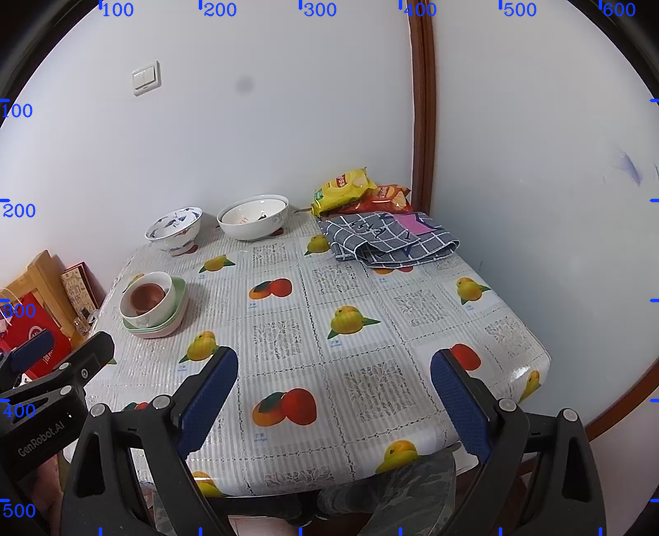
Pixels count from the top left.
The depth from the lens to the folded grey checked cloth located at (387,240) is 54 cm.
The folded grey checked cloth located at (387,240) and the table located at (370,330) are 23 cm apart.
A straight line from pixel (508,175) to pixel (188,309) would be 75 cm long.
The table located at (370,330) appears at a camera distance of 39 cm.
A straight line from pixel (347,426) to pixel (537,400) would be 48 cm long.
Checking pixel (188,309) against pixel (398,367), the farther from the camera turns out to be pixel (188,309).
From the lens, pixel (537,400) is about 40 cm away.
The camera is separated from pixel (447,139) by 62 cm.
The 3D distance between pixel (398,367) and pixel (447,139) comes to 66 cm.
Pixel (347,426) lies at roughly 27 cm from the camera.
